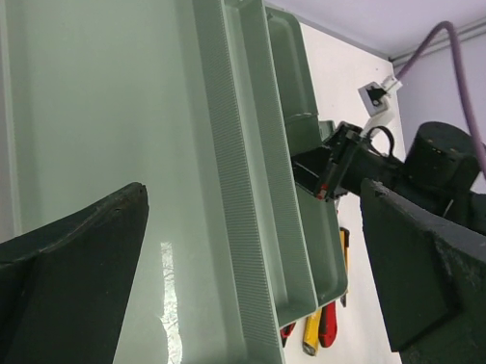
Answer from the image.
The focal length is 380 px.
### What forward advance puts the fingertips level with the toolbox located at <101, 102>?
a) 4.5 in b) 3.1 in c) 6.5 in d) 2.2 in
a

